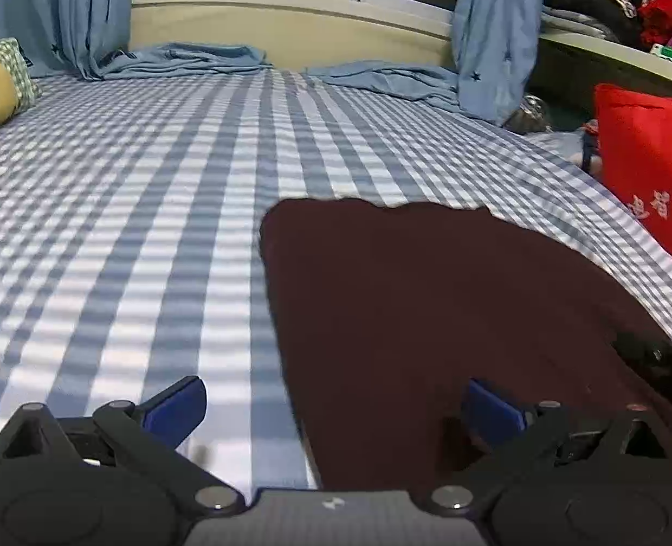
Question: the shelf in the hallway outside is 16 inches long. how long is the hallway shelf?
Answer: 16 inches

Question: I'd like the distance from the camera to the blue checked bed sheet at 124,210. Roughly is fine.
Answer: 37cm

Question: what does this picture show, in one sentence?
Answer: an open gripper over a bed with a checked sheet, with a dark maroon cloth lying in front of it.

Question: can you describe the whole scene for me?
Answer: a gripper with blue pads is open at the bottom of the view, facing a bed covered in a blue and white checked sheet. a dark brownish-maroon piece of cloth lies on the sheet in front of it, and blue curtains hang down at the far side. on the right there's a bright red bag-like item with light-coloured characters on it.

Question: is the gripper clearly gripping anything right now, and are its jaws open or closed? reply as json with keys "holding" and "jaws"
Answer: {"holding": null, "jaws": "open"}

